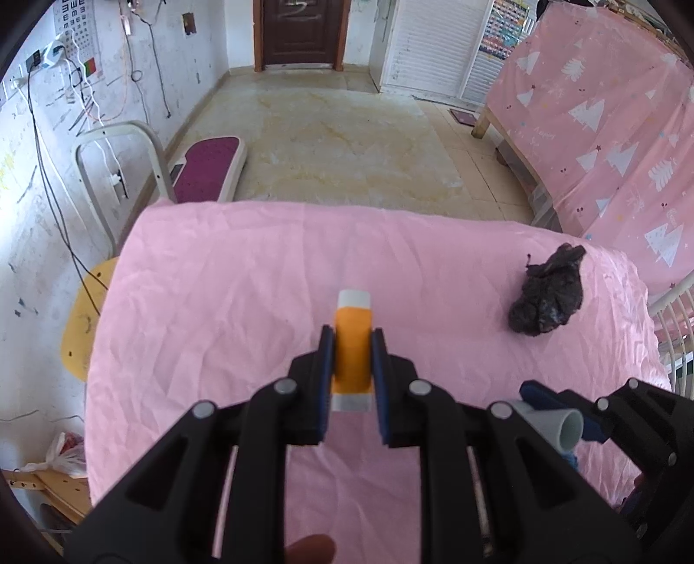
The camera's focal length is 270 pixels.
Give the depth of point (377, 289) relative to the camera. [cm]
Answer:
Approx. 15.5 cm
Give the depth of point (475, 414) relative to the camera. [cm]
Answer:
Approx. 7.0 cm
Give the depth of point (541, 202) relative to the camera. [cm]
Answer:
Approx. 119.1 cm
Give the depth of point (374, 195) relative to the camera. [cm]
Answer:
Approx. 127.7 cm
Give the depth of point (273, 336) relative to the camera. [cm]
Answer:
Approx. 13.4 cm
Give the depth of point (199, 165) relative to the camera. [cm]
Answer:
Approx. 108.9 cm
